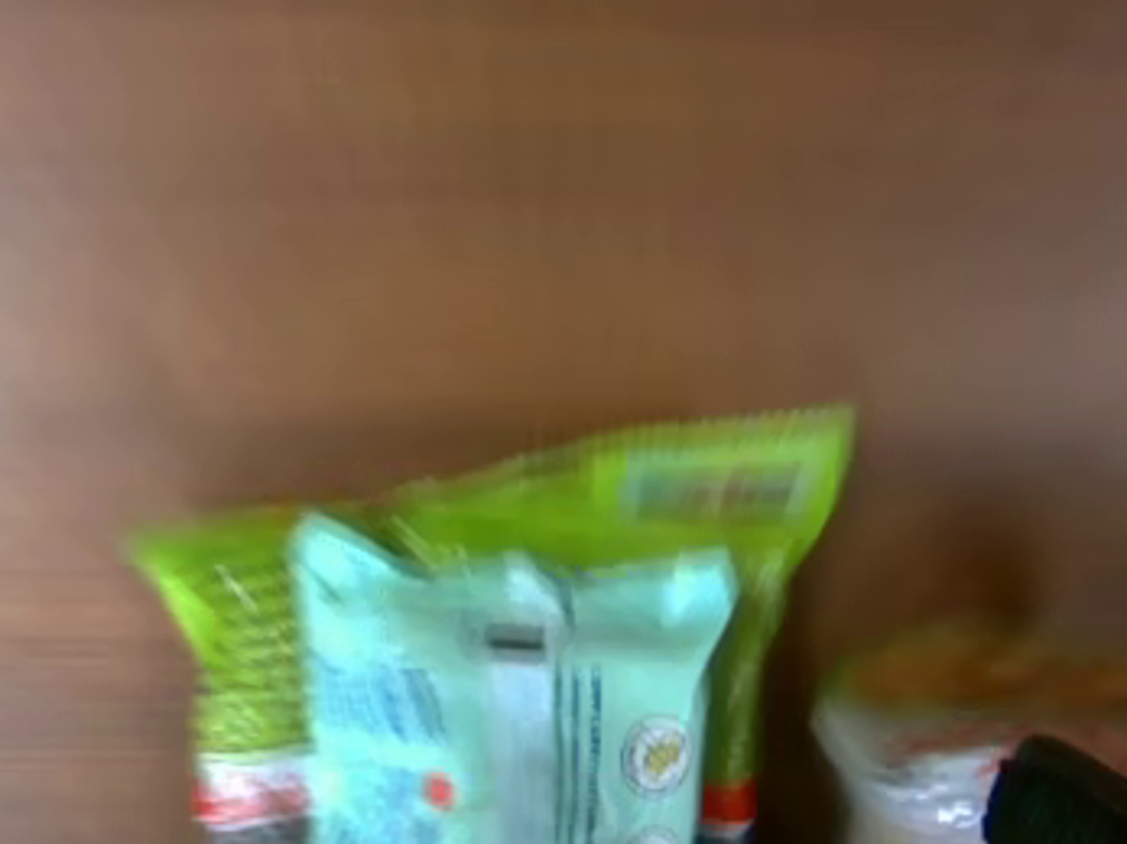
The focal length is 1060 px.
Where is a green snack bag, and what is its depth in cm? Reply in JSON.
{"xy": [505, 676], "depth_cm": 20.2}
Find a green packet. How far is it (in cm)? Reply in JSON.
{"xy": [670, 488], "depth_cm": 21.9}
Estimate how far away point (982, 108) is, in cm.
24.2
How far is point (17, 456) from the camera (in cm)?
22.6
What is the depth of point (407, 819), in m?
0.207
